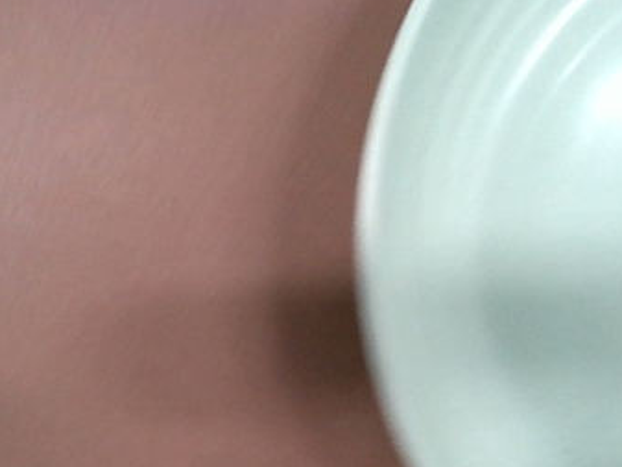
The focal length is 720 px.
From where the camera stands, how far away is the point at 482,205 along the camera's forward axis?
163 millimetres

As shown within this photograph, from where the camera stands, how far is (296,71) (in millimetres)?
166

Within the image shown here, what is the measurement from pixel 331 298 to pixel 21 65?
3.47 inches

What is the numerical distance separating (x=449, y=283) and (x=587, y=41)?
6.0 cm

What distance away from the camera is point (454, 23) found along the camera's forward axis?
5.80 inches

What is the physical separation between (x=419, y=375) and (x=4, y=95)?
0.364ft

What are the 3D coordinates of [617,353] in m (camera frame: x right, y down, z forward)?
(0.071, 0.028, 0.169)

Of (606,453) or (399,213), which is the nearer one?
(399,213)

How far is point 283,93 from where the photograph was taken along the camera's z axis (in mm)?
166

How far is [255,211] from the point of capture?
0.543ft

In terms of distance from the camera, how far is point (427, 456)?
5.46 inches

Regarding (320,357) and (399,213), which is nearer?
(399,213)

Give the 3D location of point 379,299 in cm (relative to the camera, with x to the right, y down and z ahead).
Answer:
(1.3, 1.3, 13.7)

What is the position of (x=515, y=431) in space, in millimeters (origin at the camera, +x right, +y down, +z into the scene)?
(47, 45, 164)

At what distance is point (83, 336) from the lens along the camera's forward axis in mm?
162

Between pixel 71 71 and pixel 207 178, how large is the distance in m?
0.04

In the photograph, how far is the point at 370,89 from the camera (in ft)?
0.55

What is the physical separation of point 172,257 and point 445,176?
63mm

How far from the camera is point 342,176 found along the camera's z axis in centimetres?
16.7

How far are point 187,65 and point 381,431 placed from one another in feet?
0.31
